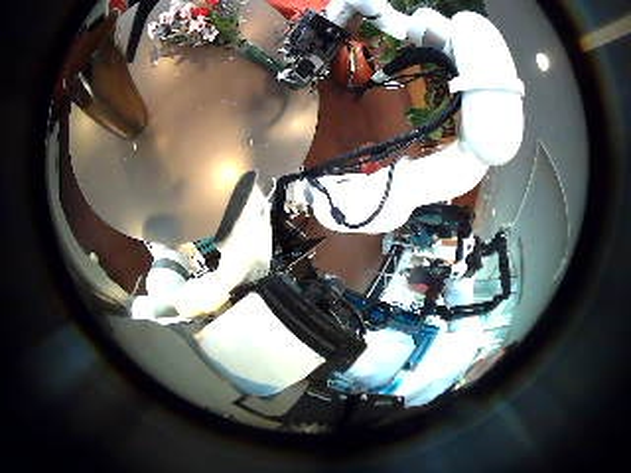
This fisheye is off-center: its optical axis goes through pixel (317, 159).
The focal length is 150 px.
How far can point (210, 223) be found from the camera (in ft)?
0.985

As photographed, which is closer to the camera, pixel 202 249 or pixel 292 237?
pixel 202 249

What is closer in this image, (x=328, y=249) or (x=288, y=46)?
(x=288, y=46)

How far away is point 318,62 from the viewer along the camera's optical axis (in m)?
0.396

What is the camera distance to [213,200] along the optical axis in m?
0.315

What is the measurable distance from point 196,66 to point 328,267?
82.45 inches

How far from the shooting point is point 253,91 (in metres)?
0.399

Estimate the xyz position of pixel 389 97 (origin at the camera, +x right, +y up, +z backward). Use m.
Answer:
(1.754, 1.531, -3.282)

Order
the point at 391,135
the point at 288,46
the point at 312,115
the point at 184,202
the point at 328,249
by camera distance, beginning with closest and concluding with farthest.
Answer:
the point at 184,202 → the point at 288,46 → the point at 312,115 → the point at 328,249 → the point at 391,135

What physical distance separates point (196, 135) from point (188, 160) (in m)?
0.065

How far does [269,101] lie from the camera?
434 mm

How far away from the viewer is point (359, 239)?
2056 millimetres

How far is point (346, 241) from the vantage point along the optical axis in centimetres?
183.6

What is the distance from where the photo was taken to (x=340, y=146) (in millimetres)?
1857

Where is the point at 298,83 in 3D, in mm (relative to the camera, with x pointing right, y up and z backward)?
(-53, 210, -383)

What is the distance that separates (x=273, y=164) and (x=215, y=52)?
38.6 centimetres

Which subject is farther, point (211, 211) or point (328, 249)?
point (328, 249)

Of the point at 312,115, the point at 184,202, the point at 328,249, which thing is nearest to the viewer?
the point at 184,202

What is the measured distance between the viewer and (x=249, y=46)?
35.2cm

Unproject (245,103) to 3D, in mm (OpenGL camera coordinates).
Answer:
(-206, 161, -383)

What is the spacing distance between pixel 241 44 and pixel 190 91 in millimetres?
206

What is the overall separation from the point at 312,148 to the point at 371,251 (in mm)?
2153

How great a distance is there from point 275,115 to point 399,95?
4703 millimetres
